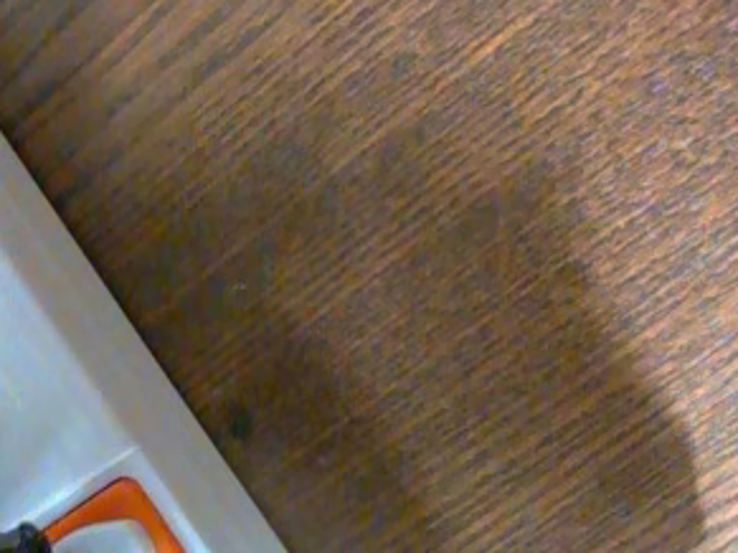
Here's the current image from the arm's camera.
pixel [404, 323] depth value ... 4.6 inches.
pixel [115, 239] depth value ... 5.0 inches.
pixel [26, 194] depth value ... 4.7 inches.
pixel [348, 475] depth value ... 4.8 inches.
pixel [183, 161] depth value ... 4.9 inches.
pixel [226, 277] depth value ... 4.9 inches.
